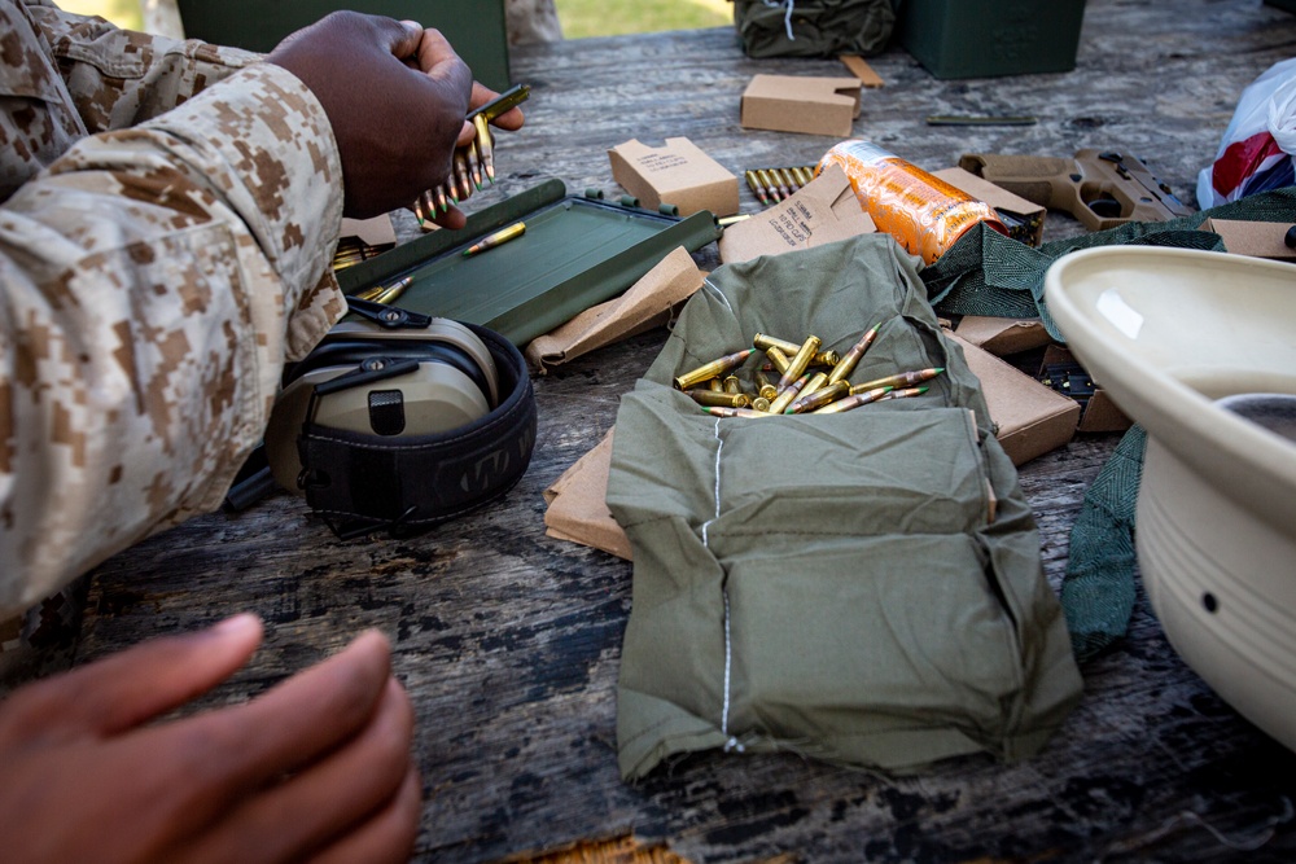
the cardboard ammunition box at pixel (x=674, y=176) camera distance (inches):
41.9
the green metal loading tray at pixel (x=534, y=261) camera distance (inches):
37.8
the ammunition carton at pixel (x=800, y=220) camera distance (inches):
38.8
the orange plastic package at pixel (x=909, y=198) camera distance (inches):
38.0
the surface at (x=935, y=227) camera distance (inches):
36.6
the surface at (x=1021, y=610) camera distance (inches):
24.5
